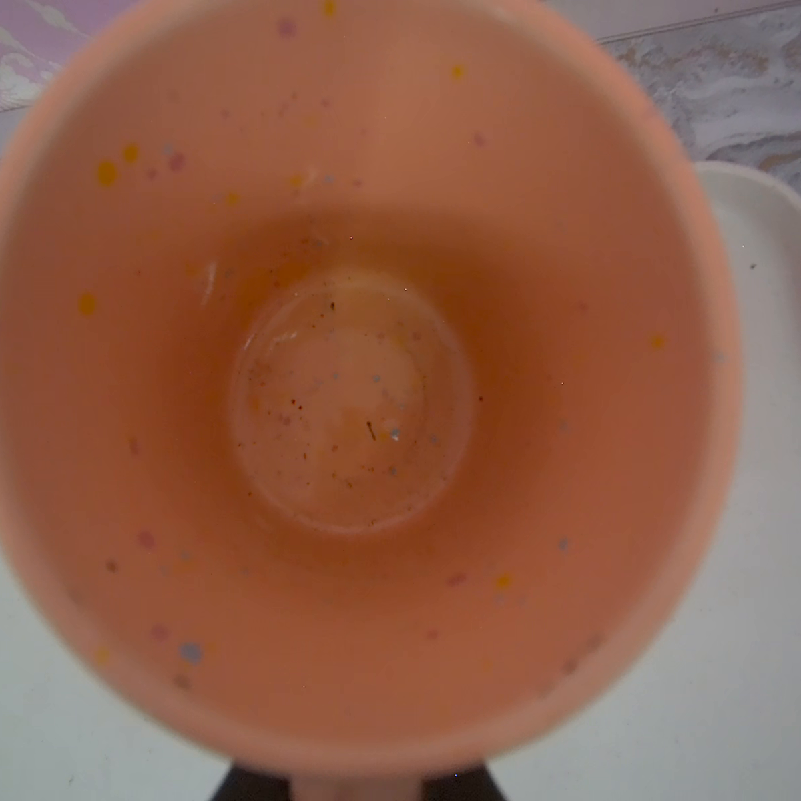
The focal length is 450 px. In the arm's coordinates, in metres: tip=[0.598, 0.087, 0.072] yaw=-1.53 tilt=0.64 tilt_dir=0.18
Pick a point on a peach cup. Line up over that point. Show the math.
Peach cup: pixel (338, 388)
Spot straight below the gripper: (368, 588)
Offset right in the picture ≈ -0.007 m
Offset up in the picture ≈ 0.056 m
Picture right, in the arm's axes = (cos(yaw), sin(yaw)) = (cos(-1.53), sin(-1.53)) = (0.041, -0.999)
Picture up, in the arm's axes = (-sin(yaw), cos(yaw)) = (0.999, 0.041)
Move = offset right · picture right + offset up · picture up = -0.007 · (0.041, -0.999) + 0.056 · (0.999, 0.041) = (0.056, 0.009) m
Goal = tip + move = (0.598, 0.087) + (0.056, 0.009) = (0.654, 0.096) m
Distance to move = √(0.056² + 0.009²) = 0.057 m
Lined up before moving (within 0.02 m)? 0.057 ≥ 0.02, so no
